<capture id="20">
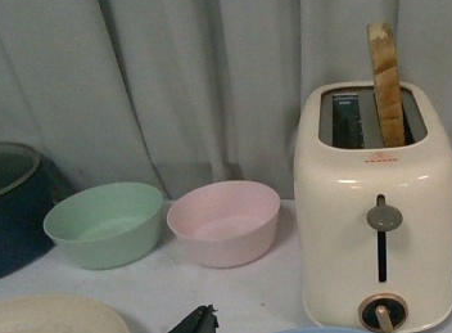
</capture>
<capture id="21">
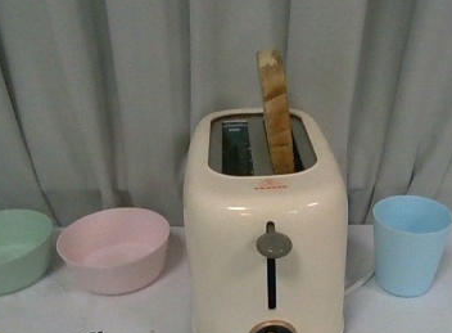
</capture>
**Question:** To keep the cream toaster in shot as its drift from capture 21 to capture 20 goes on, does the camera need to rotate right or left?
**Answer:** right

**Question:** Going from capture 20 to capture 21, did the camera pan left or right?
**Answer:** right

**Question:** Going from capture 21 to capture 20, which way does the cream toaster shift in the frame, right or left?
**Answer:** right

